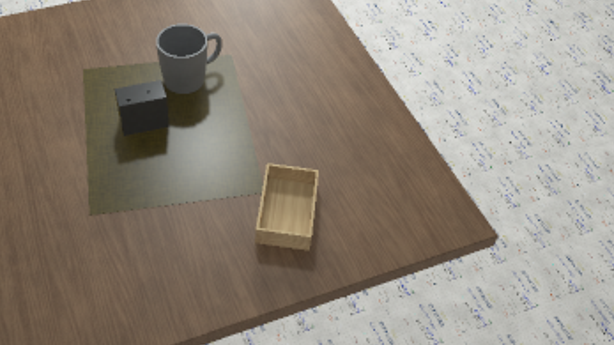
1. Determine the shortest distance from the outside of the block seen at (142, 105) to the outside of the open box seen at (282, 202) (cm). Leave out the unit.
17.8
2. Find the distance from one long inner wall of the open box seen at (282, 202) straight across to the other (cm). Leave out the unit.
6.8
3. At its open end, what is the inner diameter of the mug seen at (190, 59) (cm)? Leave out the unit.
7.4
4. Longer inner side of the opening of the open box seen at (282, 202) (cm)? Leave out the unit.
10.9
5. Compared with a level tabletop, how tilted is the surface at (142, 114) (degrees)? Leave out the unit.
90
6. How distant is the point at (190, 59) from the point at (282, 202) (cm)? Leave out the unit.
26.6
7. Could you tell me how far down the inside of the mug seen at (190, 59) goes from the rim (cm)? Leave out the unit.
8.2
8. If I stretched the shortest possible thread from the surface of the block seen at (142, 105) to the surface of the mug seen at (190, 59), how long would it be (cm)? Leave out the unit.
3.5
